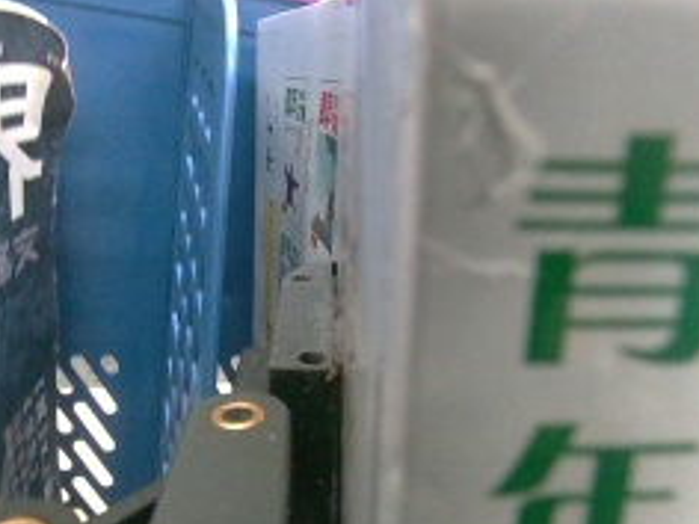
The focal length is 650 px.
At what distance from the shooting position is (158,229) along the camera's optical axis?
22.3 centimetres

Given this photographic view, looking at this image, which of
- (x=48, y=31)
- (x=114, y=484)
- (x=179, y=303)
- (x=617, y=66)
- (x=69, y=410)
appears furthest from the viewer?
(x=114, y=484)

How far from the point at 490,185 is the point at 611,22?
12 millimetres

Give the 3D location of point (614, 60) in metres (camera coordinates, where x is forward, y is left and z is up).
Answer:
(0.041, -0.016, 0.013)

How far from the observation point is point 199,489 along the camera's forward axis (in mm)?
64

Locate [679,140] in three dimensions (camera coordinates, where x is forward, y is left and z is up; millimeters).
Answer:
(42, -21, 8)

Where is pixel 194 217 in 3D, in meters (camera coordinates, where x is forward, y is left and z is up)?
(0.174, 0.043, 0.012)

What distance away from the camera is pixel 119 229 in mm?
218

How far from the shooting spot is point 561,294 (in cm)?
4.4

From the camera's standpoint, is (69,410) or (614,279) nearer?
(614,279)

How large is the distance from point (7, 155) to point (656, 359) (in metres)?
0.161

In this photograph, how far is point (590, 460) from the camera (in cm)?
4.7

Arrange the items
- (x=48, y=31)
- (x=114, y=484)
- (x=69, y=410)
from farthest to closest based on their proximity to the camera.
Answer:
(x=114, y=484) > (x=69, y=410) > (x=48, y=31)

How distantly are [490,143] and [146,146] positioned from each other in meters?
0.187

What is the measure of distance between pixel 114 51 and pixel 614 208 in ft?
0.614

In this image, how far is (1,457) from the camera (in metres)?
0.171

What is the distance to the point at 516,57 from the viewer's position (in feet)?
0.135

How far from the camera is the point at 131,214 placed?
0.217 meters

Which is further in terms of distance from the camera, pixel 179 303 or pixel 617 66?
pixel 179 303

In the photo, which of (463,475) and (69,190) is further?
(69,190)

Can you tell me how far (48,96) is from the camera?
164 millimetres

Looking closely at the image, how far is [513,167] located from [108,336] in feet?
0.718

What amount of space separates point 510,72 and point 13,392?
179 mm
